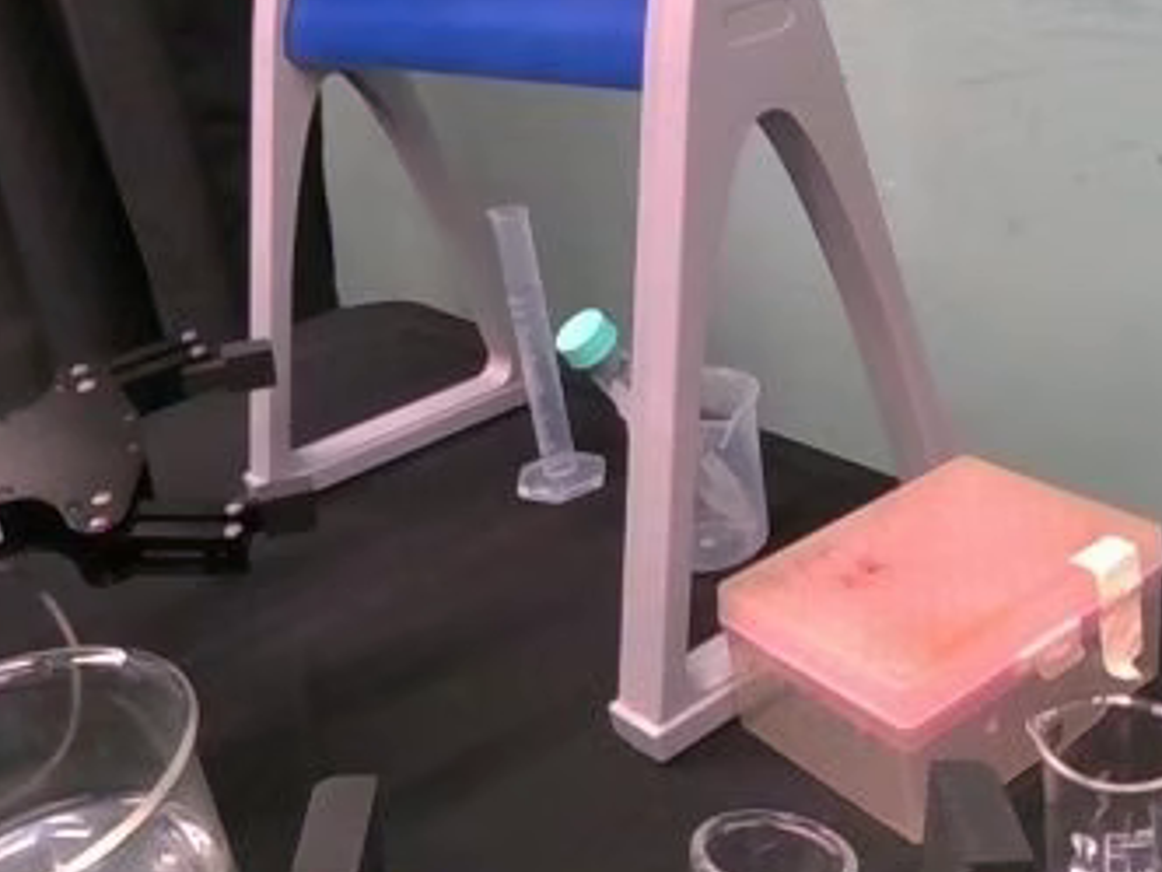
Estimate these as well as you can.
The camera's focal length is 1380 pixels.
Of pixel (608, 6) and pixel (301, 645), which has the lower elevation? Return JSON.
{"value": "pixel (301, 645)"}
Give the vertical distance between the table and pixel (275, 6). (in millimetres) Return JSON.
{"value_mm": 227}
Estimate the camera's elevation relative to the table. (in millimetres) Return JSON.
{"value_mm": 291}
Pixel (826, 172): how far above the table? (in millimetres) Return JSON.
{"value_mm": 166}
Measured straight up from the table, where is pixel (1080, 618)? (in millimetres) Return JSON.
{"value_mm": 43}
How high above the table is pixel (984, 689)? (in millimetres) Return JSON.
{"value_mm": 41}
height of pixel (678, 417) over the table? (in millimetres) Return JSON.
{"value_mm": 111}
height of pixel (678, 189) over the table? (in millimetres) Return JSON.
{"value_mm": 179}
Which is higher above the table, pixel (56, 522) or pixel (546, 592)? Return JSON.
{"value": "pixel (56, 522)"}
